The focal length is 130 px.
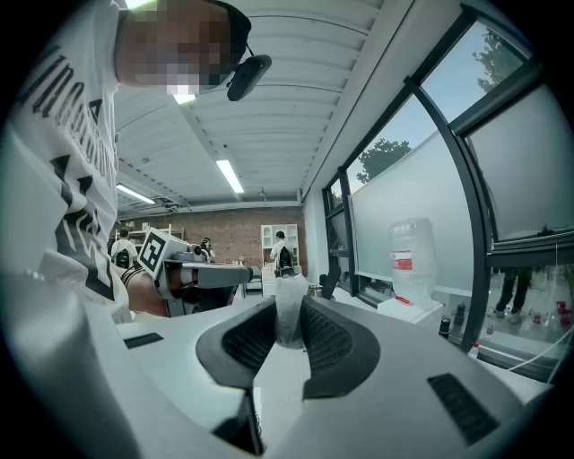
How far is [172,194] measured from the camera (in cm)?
302.9

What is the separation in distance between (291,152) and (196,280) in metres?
2.50

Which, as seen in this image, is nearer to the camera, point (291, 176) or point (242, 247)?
point (291, 176)

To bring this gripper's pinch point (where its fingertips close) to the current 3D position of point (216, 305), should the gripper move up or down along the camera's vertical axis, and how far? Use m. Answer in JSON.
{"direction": "down", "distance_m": 0.086}

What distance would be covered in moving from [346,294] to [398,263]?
177.4 cm

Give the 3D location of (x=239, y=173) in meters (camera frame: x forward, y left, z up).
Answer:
(2.686, 1.086, 1.232)

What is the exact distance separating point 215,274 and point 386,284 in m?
1.95

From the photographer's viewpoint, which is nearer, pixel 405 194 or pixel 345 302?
pixel 405 194

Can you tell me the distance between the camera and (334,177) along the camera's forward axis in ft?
8.51

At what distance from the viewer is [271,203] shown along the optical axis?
378.3cm

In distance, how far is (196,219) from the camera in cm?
375.4

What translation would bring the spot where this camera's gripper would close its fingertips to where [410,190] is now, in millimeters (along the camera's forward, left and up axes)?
(879, -1127, 427)

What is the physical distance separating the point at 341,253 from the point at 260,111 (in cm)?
256.9

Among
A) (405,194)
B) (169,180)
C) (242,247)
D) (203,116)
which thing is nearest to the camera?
(405,194)

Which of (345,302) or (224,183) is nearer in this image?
(345,302)

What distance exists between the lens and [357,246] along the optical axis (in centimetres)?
199.3

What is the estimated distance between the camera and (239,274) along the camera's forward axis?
7.78 inches

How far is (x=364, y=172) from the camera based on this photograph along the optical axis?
5.540ft

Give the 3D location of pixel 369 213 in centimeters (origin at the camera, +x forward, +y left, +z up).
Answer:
(167.1, -107.2, 22.8)

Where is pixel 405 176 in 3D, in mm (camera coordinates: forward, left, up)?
(1010, -1112, 523)

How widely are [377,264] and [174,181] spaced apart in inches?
165.10

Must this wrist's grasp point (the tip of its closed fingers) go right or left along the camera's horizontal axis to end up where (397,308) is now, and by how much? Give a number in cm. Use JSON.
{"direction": "right", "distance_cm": 60.3}

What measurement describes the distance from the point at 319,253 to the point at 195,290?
289.3cm

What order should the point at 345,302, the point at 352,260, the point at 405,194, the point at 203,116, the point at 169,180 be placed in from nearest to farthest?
the point at 405,194, the point at 203,116, the point at 345,302, the point at 352,260, the point at 169,180

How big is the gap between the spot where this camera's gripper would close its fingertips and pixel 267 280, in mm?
3242

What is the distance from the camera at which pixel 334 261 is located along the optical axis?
9.383 ft

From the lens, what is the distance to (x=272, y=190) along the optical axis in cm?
366.5
